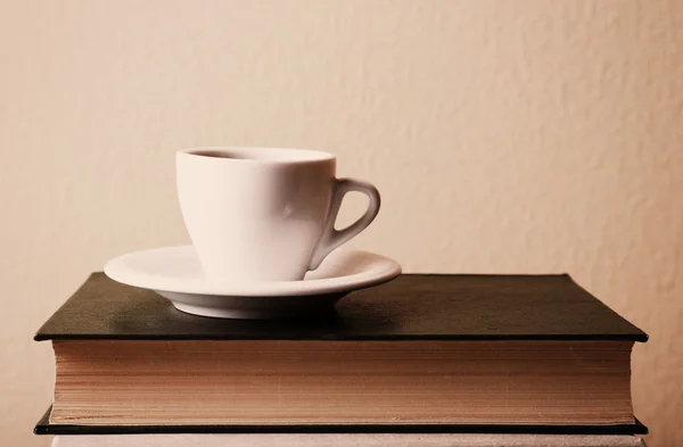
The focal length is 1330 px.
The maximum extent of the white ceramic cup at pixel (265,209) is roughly 0.088 meters.
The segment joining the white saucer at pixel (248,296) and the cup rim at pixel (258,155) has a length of 0.105 meters.
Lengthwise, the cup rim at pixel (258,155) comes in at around 0.078 meters.
